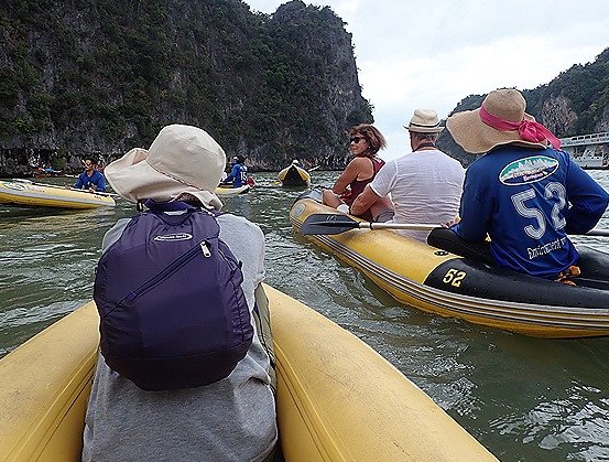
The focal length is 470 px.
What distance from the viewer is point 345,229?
3.76 metres

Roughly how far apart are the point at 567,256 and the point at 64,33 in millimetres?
33571

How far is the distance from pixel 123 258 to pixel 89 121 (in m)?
31.7

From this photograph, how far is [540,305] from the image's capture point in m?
2.18

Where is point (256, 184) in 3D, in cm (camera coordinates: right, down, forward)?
(-174, -166, 1676)

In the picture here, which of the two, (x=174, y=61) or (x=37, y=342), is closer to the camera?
(x=37, y=342)

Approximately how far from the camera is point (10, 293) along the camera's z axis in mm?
3081

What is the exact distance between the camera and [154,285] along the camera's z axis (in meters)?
0.89

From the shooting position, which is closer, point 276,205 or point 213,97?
point 276,205

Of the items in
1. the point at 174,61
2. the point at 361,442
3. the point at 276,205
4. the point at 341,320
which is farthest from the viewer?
the point at 174,61

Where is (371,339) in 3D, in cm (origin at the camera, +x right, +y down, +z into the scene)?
(34, 55, 240)

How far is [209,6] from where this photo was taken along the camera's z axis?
41854mm

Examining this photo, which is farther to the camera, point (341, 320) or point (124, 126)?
point (124, 126)

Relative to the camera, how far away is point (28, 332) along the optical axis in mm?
2460

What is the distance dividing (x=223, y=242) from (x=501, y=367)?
1524mm

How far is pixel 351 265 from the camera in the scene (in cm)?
380

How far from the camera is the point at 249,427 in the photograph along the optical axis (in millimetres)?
1026

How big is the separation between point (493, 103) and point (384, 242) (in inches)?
54.8

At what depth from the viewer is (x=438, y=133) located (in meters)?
3.33

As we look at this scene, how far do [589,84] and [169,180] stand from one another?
49.0 m

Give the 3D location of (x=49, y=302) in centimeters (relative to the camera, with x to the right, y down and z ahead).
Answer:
(-161, 45, 295)

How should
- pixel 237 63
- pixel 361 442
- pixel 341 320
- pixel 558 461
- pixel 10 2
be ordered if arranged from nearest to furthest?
pixel 361 442 → pixel 558 461 → pixel 341 320 → pixel 10 2 → pixel 237 63

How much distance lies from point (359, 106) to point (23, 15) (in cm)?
3449
